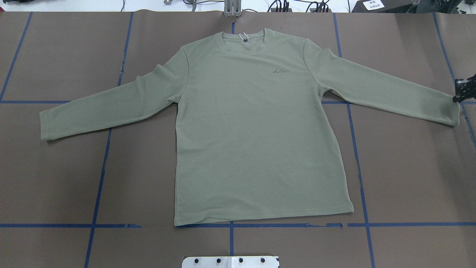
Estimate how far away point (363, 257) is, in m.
0.732
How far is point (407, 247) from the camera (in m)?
0.743
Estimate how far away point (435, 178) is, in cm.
81.9
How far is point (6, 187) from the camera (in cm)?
78.6
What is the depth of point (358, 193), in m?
0.794
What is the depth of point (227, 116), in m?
0.880
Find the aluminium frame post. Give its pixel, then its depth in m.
(232, 8), 0.987 m
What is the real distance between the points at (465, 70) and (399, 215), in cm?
61.6
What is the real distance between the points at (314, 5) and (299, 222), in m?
0.952
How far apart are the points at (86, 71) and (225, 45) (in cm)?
51.1
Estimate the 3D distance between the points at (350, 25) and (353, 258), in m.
0.837
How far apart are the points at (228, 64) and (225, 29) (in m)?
0.164
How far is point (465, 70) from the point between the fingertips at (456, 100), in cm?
14.2
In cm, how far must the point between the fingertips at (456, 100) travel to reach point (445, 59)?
17.9
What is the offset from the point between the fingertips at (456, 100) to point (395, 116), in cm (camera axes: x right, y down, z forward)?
-22.0, 5.8, -1.6
